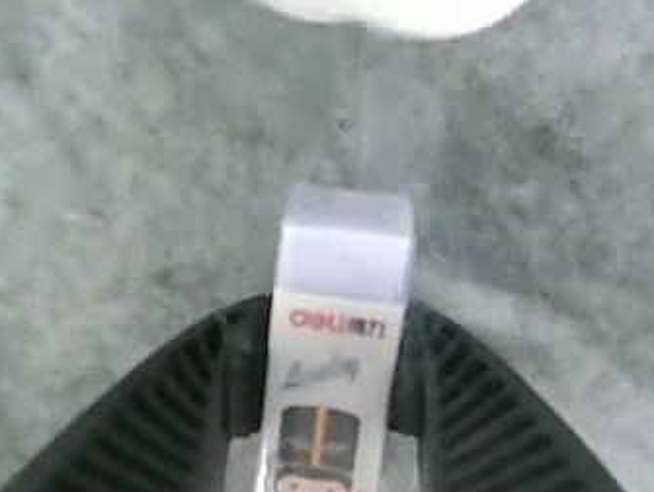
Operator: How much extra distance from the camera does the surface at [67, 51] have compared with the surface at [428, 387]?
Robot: 1.8 inches.
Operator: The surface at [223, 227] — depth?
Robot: 6.4 inches.
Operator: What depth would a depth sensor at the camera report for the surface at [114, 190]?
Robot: 6.5 inches.
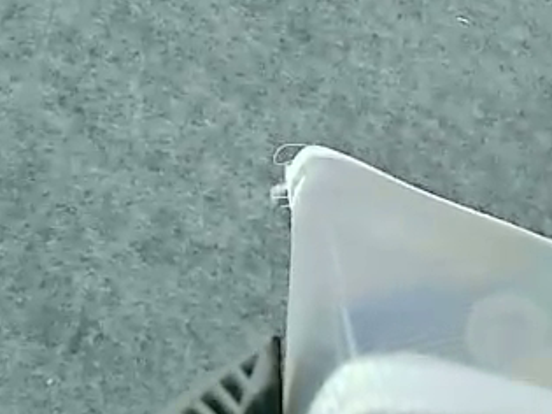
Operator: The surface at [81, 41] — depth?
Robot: 11.7 inches.
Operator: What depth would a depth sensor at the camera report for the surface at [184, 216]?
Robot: 10.9 inches.
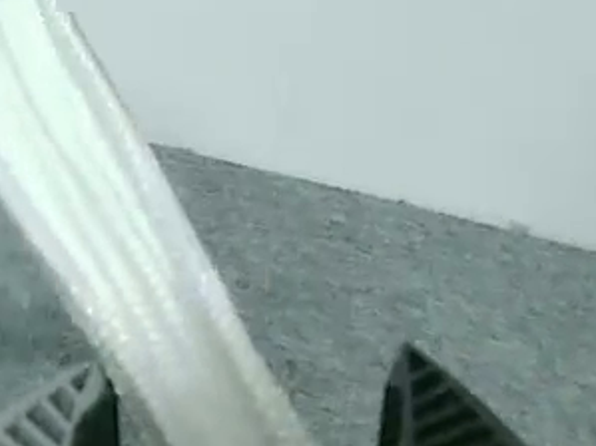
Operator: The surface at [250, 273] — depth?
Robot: 14.7 inches.
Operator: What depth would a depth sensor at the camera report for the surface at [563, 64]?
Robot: 17.1 inches.
